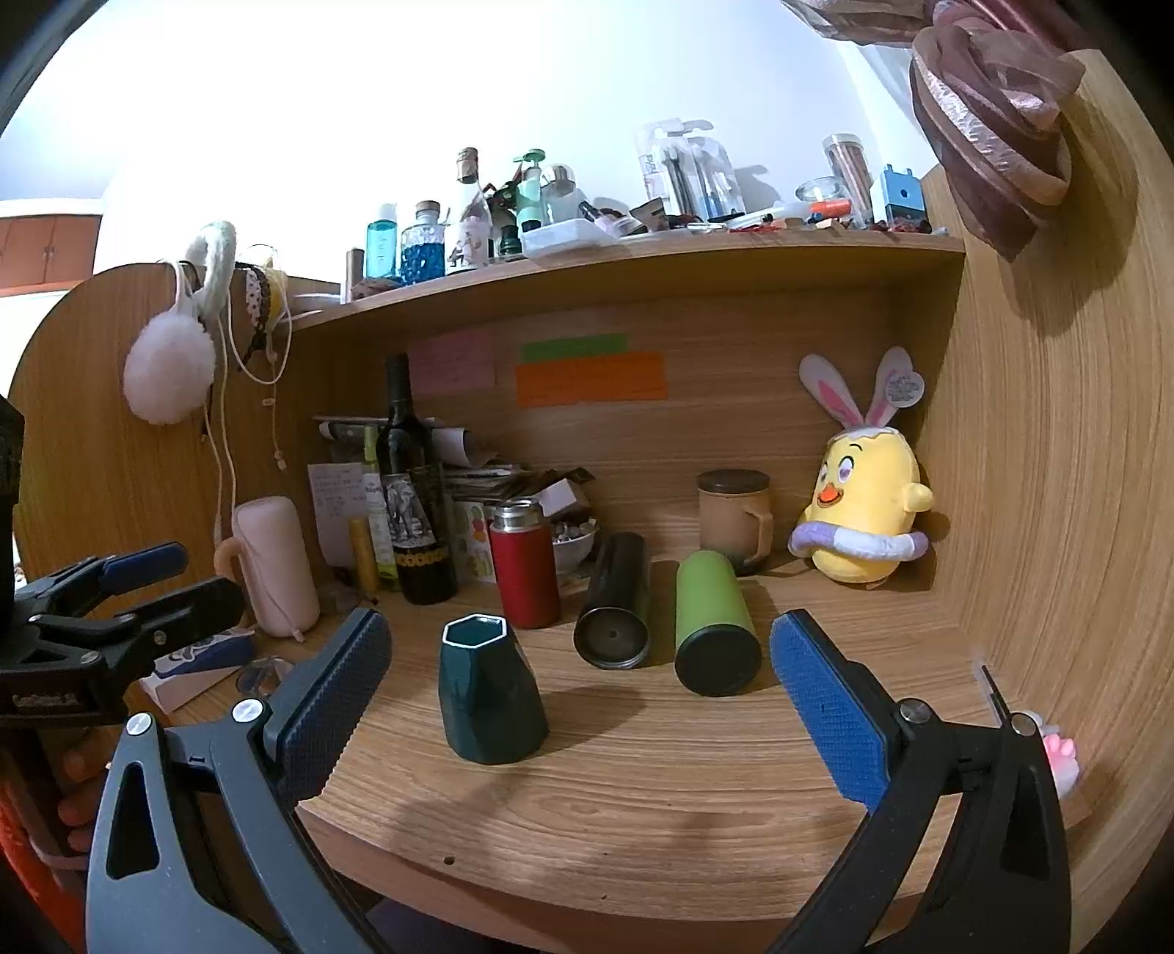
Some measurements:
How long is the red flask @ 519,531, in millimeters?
133 millimeters
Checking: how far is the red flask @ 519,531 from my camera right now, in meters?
0.425 meters
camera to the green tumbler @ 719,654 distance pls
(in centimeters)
30.5 centimeters
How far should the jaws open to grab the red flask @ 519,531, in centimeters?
5.8 centimeters
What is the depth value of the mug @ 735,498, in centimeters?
49.1 centimeters
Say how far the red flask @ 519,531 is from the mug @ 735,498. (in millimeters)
243 millimeters
